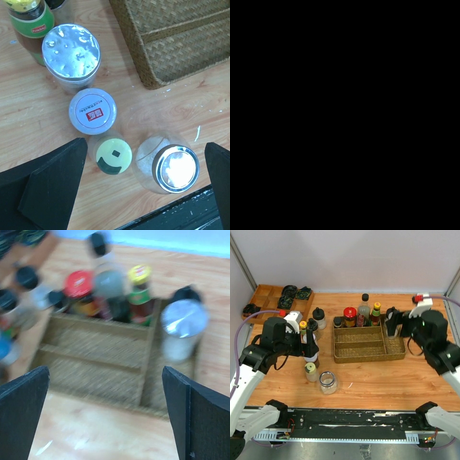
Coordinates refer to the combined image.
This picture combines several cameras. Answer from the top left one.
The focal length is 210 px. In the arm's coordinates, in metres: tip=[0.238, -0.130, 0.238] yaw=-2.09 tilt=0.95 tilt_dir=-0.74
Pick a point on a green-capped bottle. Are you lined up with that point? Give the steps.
Green-capped bottle: pixel (114, 154)
Going straight down, the gripper lands at: (116, 134)
Gap right in the picture ≈ -0.005 m
Gap up in the picture ≈ -0.026 m
Picture right, in the arm's axes = (cos(yaw), sin(yaw)) = (cos(-2.09), sin(-2.09)) = (-0.496, -0.868)
Picture up, in the arm's axes = (-sin(yaw), cos(yaw)) = (0.868, -0.496)
Move = gap right × picture right + gap up × picture up = -0.005 × (-0.496, -0.868) + (-0.026) × (0.868, -0.496) = (-0.020, 0.017) m
Target = tip + move = (0.238, -0.130) + (-0.020, 0.017) = (0.218, -0.113) m
Length of the move = √((-0.020)² + 0.017²) = 0.026 m
Lined up (within 0.02 m)? 0.026 ≥ 0.02, so no
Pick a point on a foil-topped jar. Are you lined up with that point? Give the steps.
Foil-topped jar: pixel (71, 50)
Going straight down, the gripper lands at: (116, 134)
Gap right in the picture ≈ -0.057 m
Gap up in the picture ≈ 0.086 m
Picture right, in the arm's axes = (cos(yaw), sin(yaw)) = (cos(-2.09), sin(-2.09)) = (-0.496, -0.868)
Picture up, in the arm's axes = (-sin(yaw), cos(yaw)) = (0.868, -0.496)
Move = gap right × picture right + gap up × picture up = -0.057 × (-0.496, -0.868) + 0.086 × (0.868, -0.496) = (0.103, 0.007) m
Target = tip + move = (0.238, -0.130) + (0.103, 0.007) = (0.341, -0.123) m
Length of the move = √(0.103² + 0.007²) = 0.103 m
Lined up (within 0.02 m)? 0.103 ≥ 0.02, so no
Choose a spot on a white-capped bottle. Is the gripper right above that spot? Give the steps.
White-capped bottle: pixel (93, 111)
Going straight down, the gripper lands at: (116, 134)
Gap right in the picture ≈ -0.032 m
Gap up in the picture ≈ 0.029 m
Picture right, in the arm's axes = (cos(yaw), sin(yaw)) = (cos(-2.09), sin(-2.09)) = (-0.496, -0.868)
Picture up, in the arm's axes = (-sin(yaw), cos(yaw)) = (0.868, -0.496)
Move = gap right × picture right + gap up × picture up = -0.032 × (-0.496, -0.868) + 0.029 × (0.868, -0.496) = (0.041, 0.013) m
Target = tip + move = (0.238, -0.130) + (0.041, 0.013) = (0.279, -0.117) m
Length of the move = √(0.041² + 0.013²) = 0.043 m
Lined up (within 0.02 m)? 0.043 ≥ 0.02, so no
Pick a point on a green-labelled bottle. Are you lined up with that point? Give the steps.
Green-labelled bottle: pixel (29, 21)
Going straight down, the gripper lands at: (116, 134)
Gap right in the picture ≈ -0.094 m
Gap up in the picture ≈ 0.106 m
Picture right, in the arm's axes = (cos(yaw), sin(yaw)) = (cos(-2.09), sin(-2.09)) = (-0.496, -0.868)
Picture up, in the arm's axes = (-sin(yaw), cos(yaw)) = (0.868, -0.496)
Move = gap right × picture right + gap up × picture up = -0.094 × (-0.496, -0.868) + 0.106 × (0.868, -0.496) = (0.139, 0.029) m
Target = tip + move = (0.238, -0.130) + (0.139, 0.029) = (0.377, -0.101) m
Length of the move = √(0.139² + 0.029²) = 0.142 m
Lined up (within 0.02 m)? 0.142 ≥ 0.02, so no
